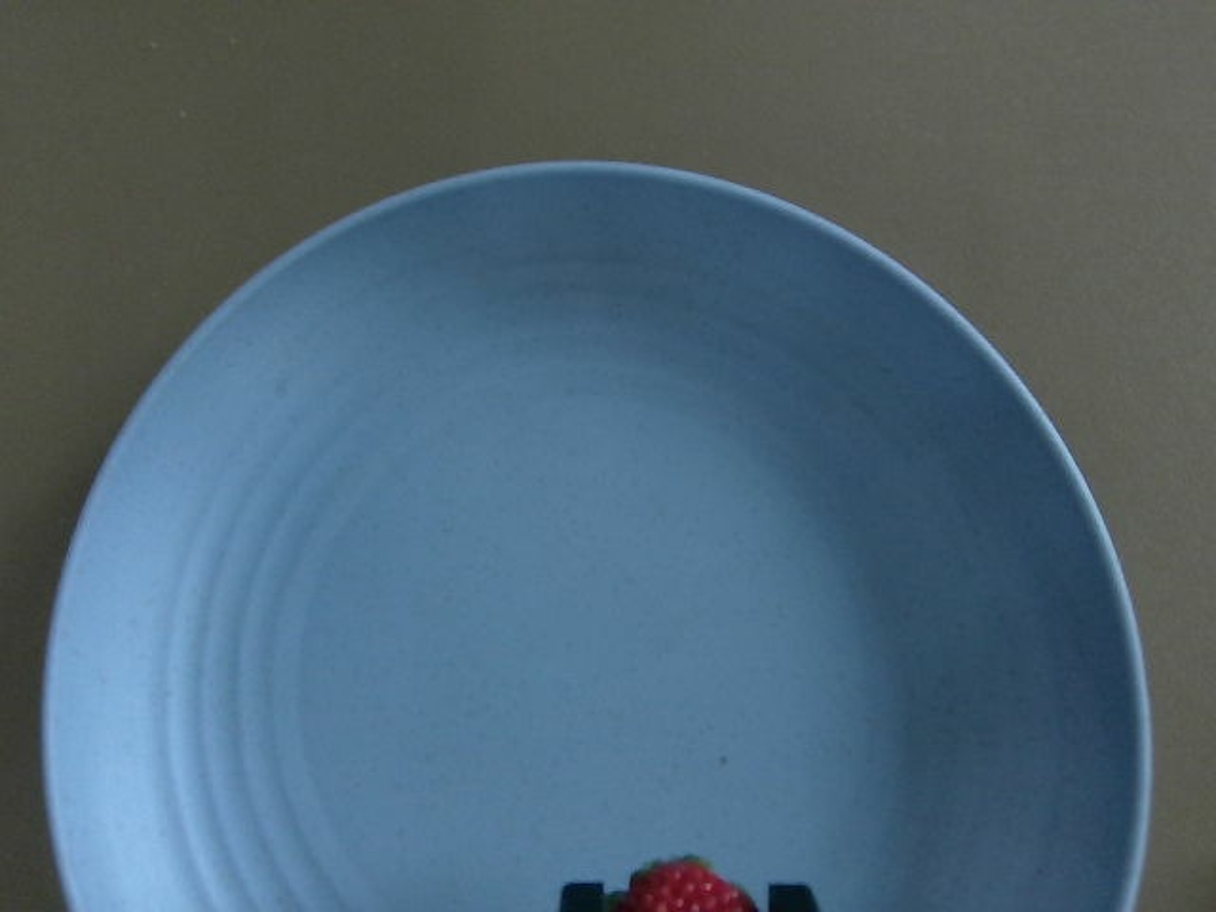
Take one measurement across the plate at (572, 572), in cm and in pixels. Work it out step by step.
True span: about 21.1 cm
Edges: (75, 536), (1108, 536)
Apparent span = 1108 - 75 = 1033 px
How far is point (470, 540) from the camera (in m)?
0.207
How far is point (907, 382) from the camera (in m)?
0.185
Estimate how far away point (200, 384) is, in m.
0.194
